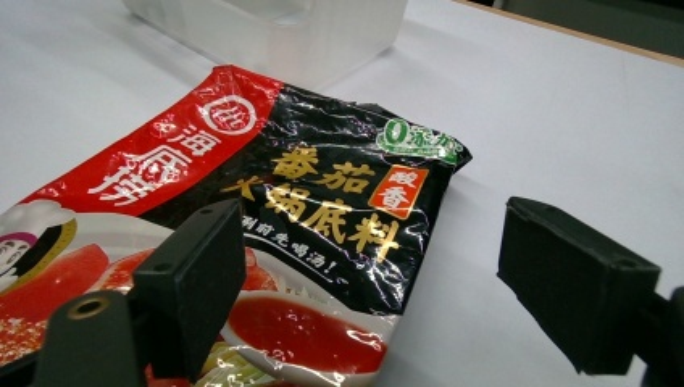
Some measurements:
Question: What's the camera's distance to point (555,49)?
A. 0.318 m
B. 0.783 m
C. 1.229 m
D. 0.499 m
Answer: A.

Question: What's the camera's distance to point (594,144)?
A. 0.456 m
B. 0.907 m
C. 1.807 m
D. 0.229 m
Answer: D.

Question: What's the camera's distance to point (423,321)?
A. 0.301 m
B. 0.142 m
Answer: B.

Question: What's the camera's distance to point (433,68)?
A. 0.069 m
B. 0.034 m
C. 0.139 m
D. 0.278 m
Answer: D.

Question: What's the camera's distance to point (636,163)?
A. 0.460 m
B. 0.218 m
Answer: B.

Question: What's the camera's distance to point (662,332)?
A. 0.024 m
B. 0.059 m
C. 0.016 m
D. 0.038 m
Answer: B.

